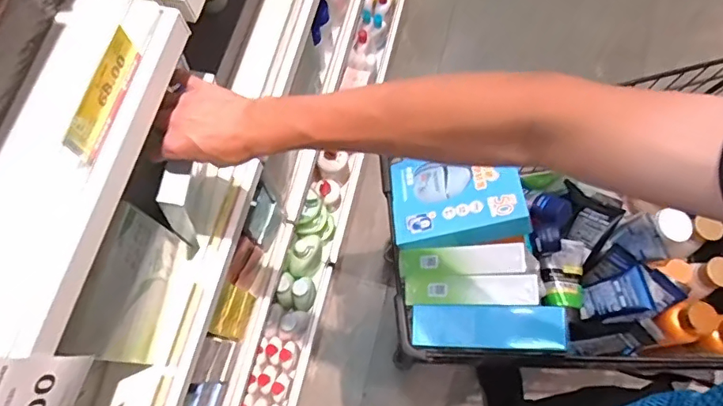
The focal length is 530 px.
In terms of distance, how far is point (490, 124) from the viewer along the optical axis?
34.8 centimetres

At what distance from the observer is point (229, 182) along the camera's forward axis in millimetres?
677

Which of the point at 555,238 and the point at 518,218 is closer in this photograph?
the point at 518,218

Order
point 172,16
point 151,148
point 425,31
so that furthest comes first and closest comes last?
1. point 425,31
2. point 151,148
3. point 172,16

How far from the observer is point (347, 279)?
1438 millimetres

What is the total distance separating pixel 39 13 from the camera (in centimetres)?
40.4

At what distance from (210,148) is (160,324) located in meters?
0.263

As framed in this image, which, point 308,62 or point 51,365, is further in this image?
point 308,62

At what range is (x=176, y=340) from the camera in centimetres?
61.6

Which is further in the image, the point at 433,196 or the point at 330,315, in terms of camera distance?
the point at 330,315

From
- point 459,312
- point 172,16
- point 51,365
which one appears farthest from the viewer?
point 459,312

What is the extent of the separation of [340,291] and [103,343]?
93.3 cm

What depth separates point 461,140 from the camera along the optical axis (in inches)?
14.54

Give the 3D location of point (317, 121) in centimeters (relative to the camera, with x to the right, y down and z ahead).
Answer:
(-3.5, -6.5, 42.4)

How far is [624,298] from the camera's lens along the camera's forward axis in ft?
2.613

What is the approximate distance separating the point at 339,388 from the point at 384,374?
0.126 meters

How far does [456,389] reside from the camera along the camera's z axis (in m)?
1.333

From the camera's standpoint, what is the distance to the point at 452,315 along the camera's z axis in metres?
0.683

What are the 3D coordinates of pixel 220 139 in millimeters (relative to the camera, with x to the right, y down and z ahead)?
(-125, -56, 469)

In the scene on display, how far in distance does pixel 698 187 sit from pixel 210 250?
0.533 m

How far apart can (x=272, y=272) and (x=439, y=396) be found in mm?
686

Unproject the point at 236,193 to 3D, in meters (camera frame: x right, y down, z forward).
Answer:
(-0.162, -0.013, 0.688)

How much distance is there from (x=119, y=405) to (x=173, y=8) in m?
0.456
